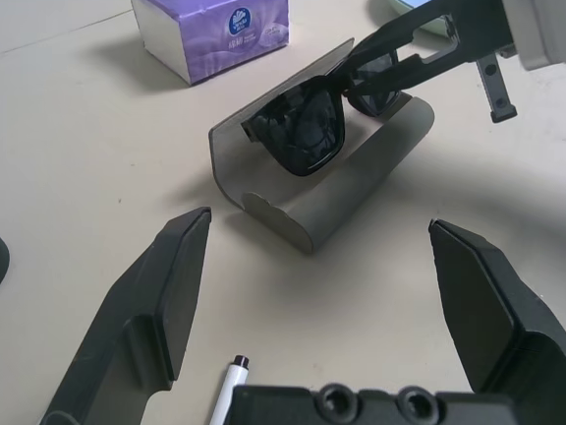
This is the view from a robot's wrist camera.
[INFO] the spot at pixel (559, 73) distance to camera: 15.0 inches
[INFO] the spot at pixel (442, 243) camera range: 4.6 inches
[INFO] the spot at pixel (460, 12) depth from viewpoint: 8.3 inches
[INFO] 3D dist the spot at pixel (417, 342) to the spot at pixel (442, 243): 4.6 inches
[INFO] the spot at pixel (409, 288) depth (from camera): 9.2 inches
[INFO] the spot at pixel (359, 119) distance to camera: 13.2 inches
